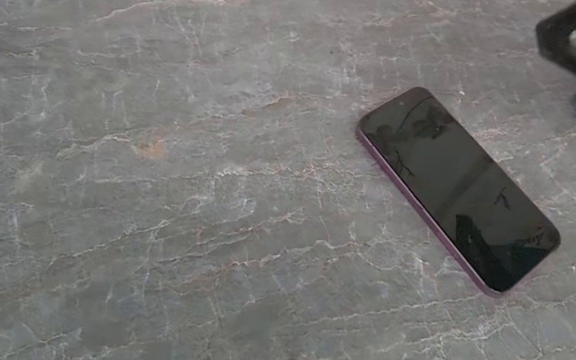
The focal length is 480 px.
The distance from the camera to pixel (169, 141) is 33.6cm.
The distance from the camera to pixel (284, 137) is 34.5cm.
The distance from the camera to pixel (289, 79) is 37.2cm.
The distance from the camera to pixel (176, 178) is 32.2cm.
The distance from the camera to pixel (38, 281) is 28.4cm.
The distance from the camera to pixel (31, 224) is 30.0cm.
